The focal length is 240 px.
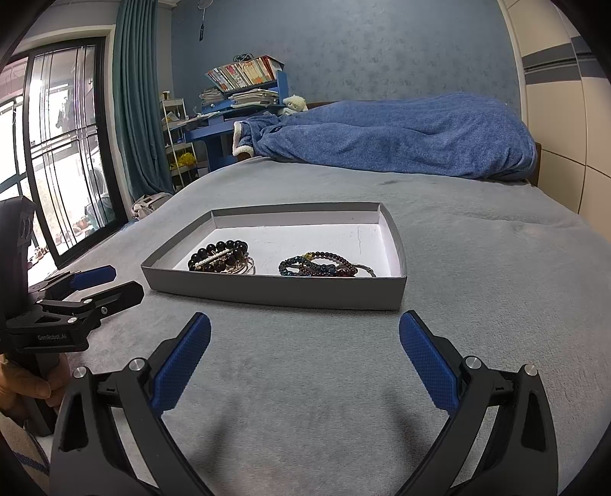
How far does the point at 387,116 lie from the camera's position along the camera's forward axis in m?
0.922

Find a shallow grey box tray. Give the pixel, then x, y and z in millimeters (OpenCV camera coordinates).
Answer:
(275, 296), at (-24, 42, 209)

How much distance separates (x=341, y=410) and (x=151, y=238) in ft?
1.465

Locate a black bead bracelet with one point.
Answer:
(218, 250)

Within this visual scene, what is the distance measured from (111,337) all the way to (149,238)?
0.271 metres

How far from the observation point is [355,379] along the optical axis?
0.142 meters

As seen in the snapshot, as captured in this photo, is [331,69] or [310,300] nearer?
[310,300]

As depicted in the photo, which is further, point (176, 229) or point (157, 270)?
point (176, 229)

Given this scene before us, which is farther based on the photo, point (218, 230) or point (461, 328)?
point (218, 230)

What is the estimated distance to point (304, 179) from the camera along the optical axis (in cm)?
69.9

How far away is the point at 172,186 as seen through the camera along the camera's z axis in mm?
1931

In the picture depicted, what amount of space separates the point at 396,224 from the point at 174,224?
44.3 cm

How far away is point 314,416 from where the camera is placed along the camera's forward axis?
4.72 inches

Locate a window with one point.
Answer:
(57,153)

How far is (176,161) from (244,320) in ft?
7.335

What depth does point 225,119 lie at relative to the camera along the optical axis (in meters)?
1.372

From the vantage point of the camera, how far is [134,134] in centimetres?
140.3

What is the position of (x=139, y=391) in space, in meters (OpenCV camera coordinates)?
(-0.050, 0.043, 0.049)

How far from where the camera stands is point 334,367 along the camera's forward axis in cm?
15.4

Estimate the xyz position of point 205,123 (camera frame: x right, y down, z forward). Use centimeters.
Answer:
(-72.2, -94.1, 145.5)
